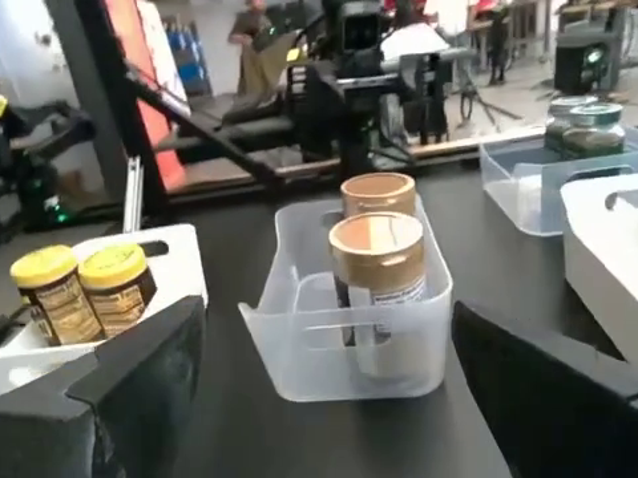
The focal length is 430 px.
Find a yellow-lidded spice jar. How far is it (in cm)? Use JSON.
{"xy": [44, 276], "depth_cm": 30.8}
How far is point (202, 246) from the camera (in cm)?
61.3
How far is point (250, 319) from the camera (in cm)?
27.8
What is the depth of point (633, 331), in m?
0.276
